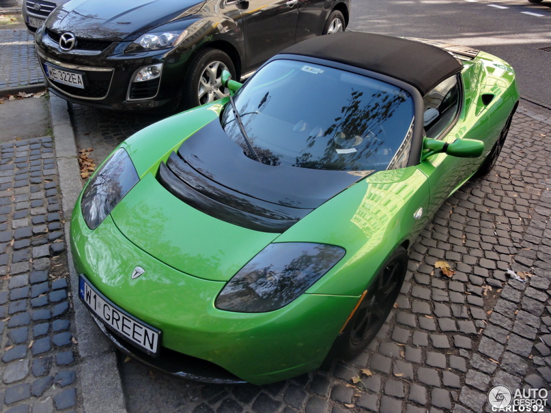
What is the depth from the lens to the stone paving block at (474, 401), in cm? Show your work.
Edges: (459, 394), (484, 404)
Real span across the line of sight: about 14.2 cm
Span in pixels = sqrt((484 - 459)^2 + (404 - 394)^2) = 27 px
Focal length: about 450 px
Depth = focal length * real span / span in pixels = 450 * 14.2 / 27 = 236.7 cm
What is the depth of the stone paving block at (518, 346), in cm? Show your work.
Edges: (508, 340), (531, 350)
Real span across the line of sight: about 15.2 cm
Span in pixels = sqrt((531 - 508)^2 + (350 - 340)^2) = 25 px
Depth = focal length * real span / span in pixels = 450 * 15.2 / 25 = 273.6 cm
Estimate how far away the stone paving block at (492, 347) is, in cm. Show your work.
Edges: (479, 343), (502, 353)
Real span across the line of sight: about 14.7 cm
Span in pixels = sqrt((502 - 479)^2 + (353 - 343)^2) = 25 px
Depth = focal length * real span / span in pixels = 450 * 14.7 / 25 = 264.6 cm
